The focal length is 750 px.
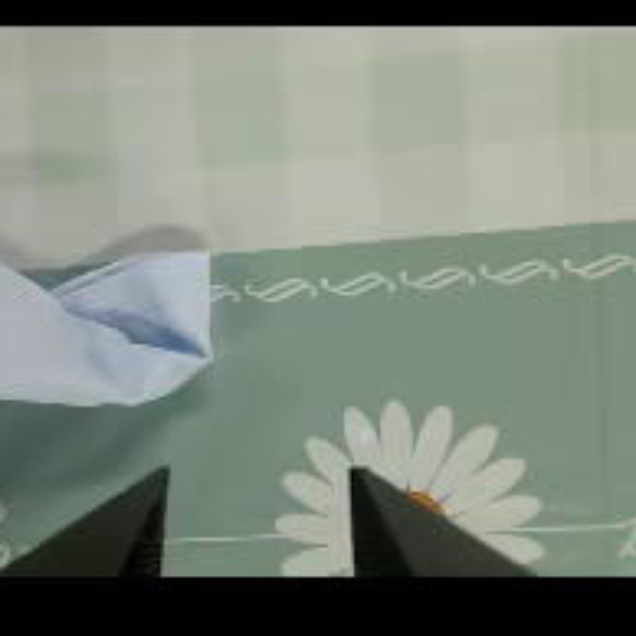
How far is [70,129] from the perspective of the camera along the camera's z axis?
13.88 inches

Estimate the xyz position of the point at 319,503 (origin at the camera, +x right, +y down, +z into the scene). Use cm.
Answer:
(0.1, 8.7, 35.1)

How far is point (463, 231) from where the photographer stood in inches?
13.82

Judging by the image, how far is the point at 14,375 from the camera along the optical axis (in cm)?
34.5

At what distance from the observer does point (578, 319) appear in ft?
1.148

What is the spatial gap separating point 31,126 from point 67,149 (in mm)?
21

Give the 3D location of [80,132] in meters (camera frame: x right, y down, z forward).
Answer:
(-0.113, -0.088, 0.353)

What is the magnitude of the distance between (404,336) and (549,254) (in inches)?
2.90

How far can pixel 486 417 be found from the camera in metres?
0.349

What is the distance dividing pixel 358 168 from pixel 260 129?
0.162 feet

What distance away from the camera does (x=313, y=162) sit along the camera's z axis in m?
0.352

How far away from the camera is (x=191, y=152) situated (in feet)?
1.156

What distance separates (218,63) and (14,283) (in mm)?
141

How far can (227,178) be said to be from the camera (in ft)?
1.156

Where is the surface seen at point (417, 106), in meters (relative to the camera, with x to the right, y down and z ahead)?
(0.045, -0.096, 0.351)

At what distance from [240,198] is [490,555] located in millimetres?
243

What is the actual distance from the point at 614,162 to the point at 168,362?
0.220 metres

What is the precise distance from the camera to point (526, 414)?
34.9 cm
